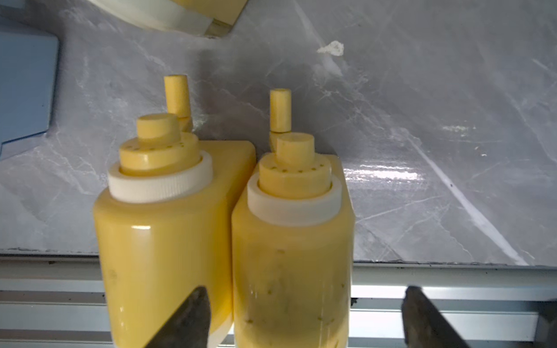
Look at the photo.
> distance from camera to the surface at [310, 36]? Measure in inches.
About 6.1 in
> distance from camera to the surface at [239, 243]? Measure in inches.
About 4.3 in
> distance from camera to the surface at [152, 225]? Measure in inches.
About 4.0 in
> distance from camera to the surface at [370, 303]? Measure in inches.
About 8.2 in
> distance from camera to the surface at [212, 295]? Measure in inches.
About 4.7 in
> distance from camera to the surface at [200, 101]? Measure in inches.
About 6.9 in
